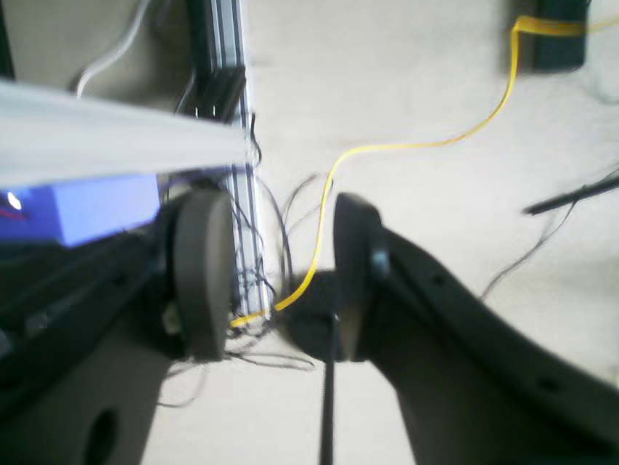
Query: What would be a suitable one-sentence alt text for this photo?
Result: A view between two dark gripper fingers shows a pale floor with scattered wires beside a metal frame.
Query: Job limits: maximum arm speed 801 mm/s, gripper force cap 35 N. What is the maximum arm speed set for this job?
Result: 801 mm/s
Query: Where along the depth axis is the floor @ (431, 74), counting from the camera?
Result: It's roughly 819 millimetres from the lens.
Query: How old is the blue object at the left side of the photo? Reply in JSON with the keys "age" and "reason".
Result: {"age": null, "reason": "The photo can't show how old the blue object is."}
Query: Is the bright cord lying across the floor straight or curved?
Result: The cord is curved, bending in a loose S-like path.
